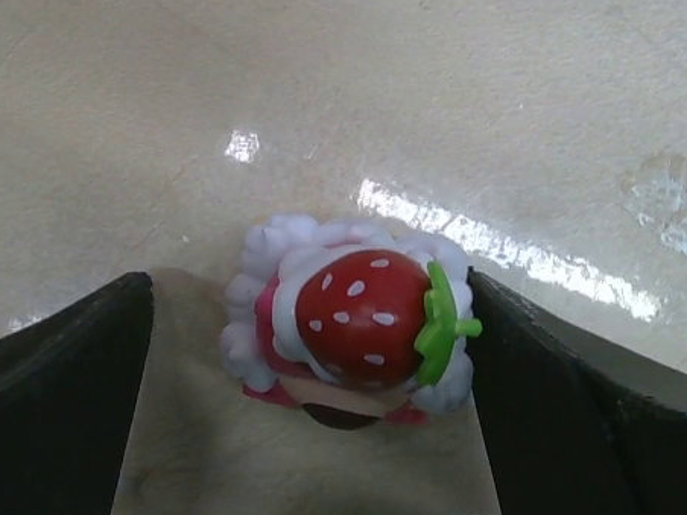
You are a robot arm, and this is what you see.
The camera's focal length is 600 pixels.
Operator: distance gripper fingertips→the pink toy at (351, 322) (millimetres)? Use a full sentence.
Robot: From the fingertips, the distance to the pink toy at (351, 322) comes to 41 millimetres.
